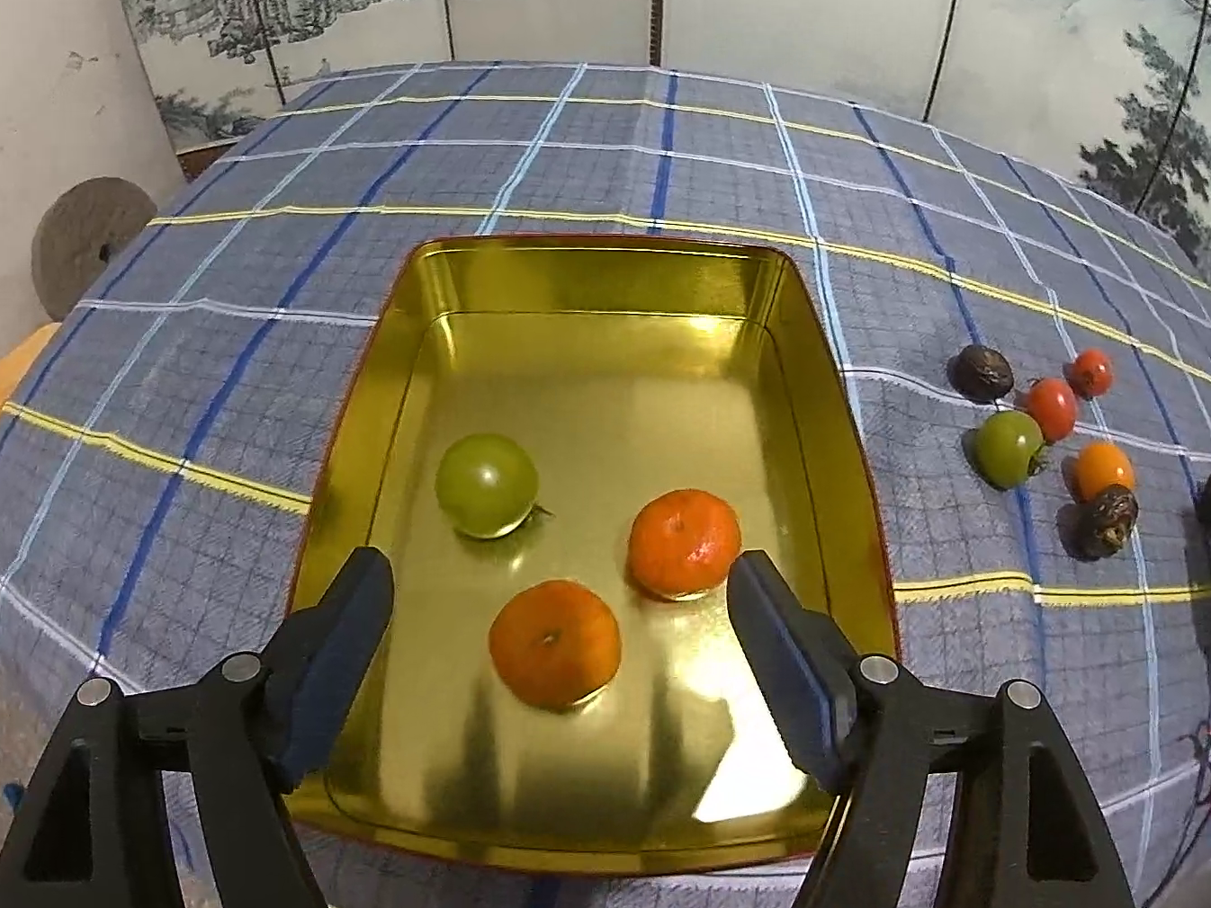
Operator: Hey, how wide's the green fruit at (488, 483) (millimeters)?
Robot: Roughly 35 mm
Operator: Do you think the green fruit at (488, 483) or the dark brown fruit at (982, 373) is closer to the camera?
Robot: The green fruit
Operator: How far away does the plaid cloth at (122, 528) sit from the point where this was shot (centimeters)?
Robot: Roughly 20.6 cm
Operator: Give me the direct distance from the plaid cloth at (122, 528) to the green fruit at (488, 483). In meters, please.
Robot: Roughly 0.194 m
